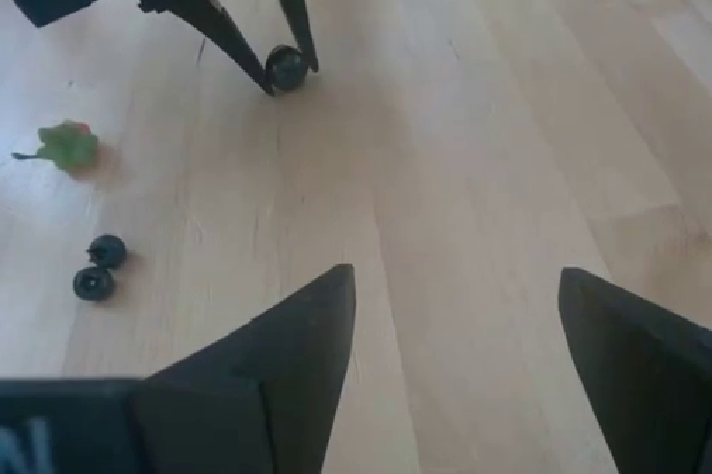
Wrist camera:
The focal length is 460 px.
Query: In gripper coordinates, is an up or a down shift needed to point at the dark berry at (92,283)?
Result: Down.
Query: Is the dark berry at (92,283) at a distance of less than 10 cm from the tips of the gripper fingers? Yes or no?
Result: No.
